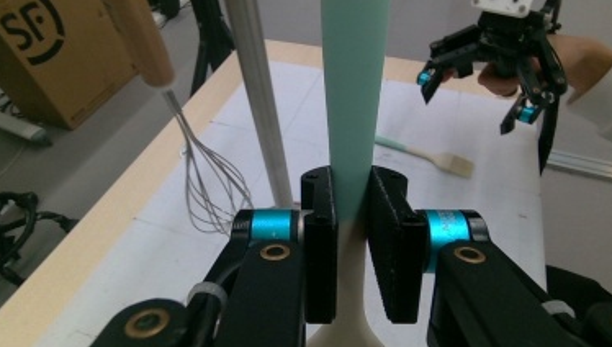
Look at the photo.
the point at [84, 81] camera depth ... 62.0 inches.
measured distance the point at [347, 36] to the point at [141, 0] ... 4.7 inches.
the point at [298, 162] distance from viewpoint ... 20.5 inches.
the point at [141, 0] z-depth ... 6.2 inches.
the point at [54, 179] z-depth ... 54.8 inches.
3D distance between the point at [298, 162] and the point at [84, 81] ... 58.0 inches.
distance from camera to the point at [36, 36] ... 53.6 inches.
